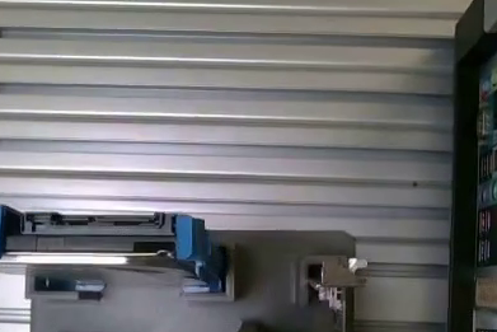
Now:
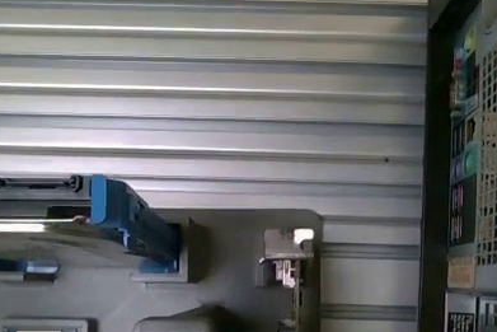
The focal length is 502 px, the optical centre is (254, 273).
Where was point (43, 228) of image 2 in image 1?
[126, 260]
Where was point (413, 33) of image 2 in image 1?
[440, 65]
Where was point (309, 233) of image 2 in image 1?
[361, 262]
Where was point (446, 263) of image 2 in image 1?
[474, 283]
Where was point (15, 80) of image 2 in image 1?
[63, 108]
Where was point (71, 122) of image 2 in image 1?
[116, 148]
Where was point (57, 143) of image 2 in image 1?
[103, 167]
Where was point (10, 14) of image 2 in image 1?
[58, 45]
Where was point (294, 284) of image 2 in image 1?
[340, 306]
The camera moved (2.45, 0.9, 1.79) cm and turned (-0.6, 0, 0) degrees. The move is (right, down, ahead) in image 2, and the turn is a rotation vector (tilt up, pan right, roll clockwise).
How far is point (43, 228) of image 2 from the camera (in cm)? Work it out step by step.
In image 1: (126, 260)
Lens distortion: small
With the camera's turn undone = (126, 260) rotated by (0.6, 0, 0) degrees = (126, 255)
Parallax in x = 126 - 43 = 83 px
Pixels from centre = 126 - 254 = -128 px
Depth = (focal length · move right - pixels from centre · move ahead) / parallax = (502 · 2.45 - (-128) · 1.79) / 83 = (1229.9 - (-229.12)) / 83 = 1459.02 / 83 = 17.6 cm
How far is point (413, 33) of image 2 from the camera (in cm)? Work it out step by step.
In image 1: (440, 65)
Lens distortion: small
With the camera's turn undone = (440, 65) rotated by (0.6, 0, 0) degrees = (441, 59)
Parallax in x = 441 - 413 = 28 px
Pixels from centre = 441 - 254 = 187 px
Depth = (focal length · move right - pixels from centre · move ahead) / parallax = (502 · 2.45 - 187 · 1.79) / 28 = (1229.9 - 334.73) / 28 = 895.17 / 28 = 32.0 cm
